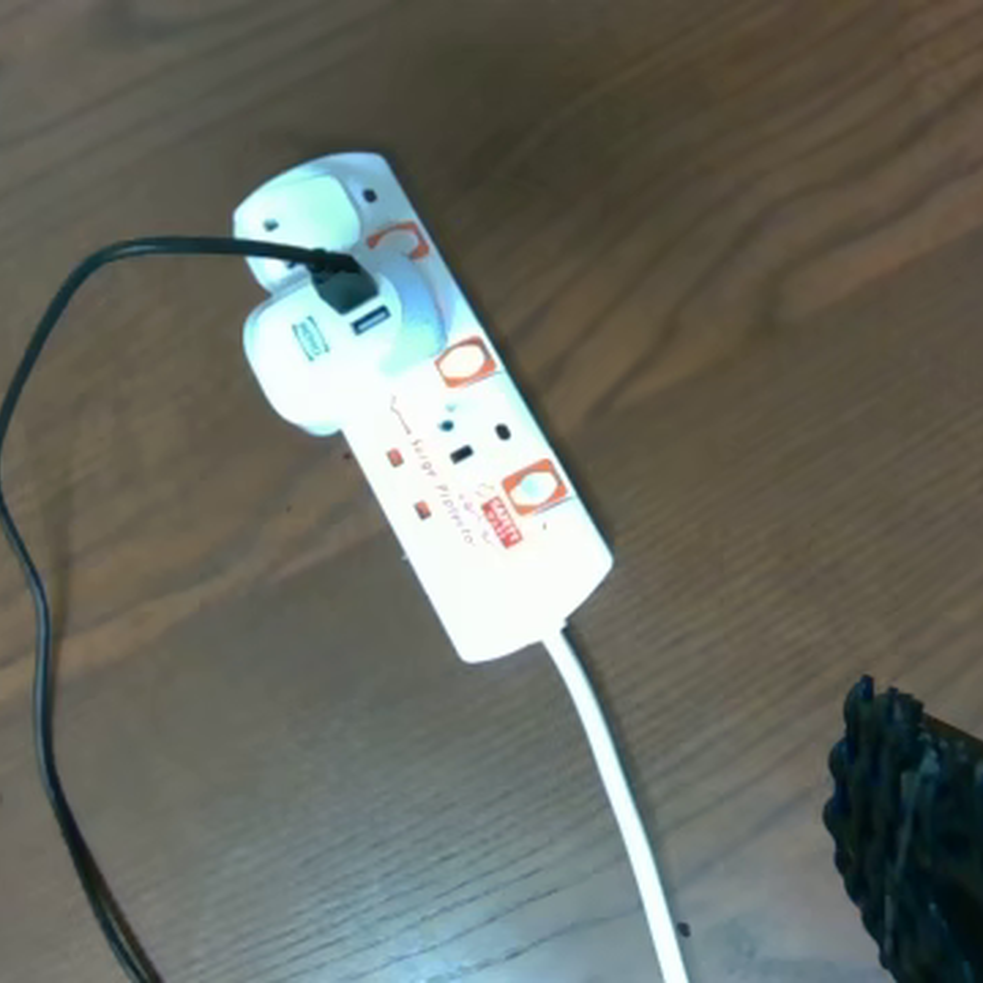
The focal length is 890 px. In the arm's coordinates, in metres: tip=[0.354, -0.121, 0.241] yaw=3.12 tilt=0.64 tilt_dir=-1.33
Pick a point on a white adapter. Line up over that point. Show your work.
White adapter: at (309, 361)
Going straight down, the gripper lands at: (492, 700)
Gap right in the picture ≈ -0.058 m
Gap up in the picture ≈ 0.117 m
Picture right, in the arm's axes = (cos(yaw), sin(yaw)) = (cos(3.12), sin(3.12)) = (-1.000, 0.022)
Picture up, in the arm's axes = (-sin(yaw), cos(yaw)) = (-0.022, -1.000)
Move = gap right × picture right + gap up × picture up = -0.058 × (-1.000, 0.022) + 0.117 × (-0.022, -1.000) = (0.055, -0.118) m
New position = tip + move = (0.354, -0.121) + (0.055, -0.118) = (0.409, -0.239) m
Distance to move = √(0.055² + (-0.118)²) = 0.130 m
Already lined up (within 0.02 m)? 0.130 ≥ 0.02, so no
